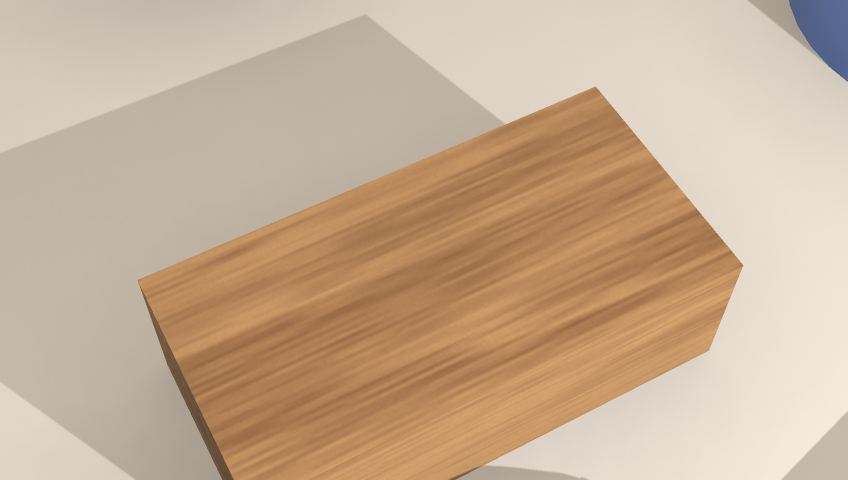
The depth at the block at column 445, row 306 is 22.6 cm.
Seen from the camera, of the spot at column 396, row 359 and the spot at column 802, row 62 the further one is the spot at column 802, row 62.
The depth at the spot at column 461, row 303 is 22.6 cm.
The estimated depth of the spot at column 843, row 23 from the camera is 29.4 cm.
Of the spot at column 529, row 108 and the spot at column 583, row 274, the camera is farther from the spot at column 529, row 108.
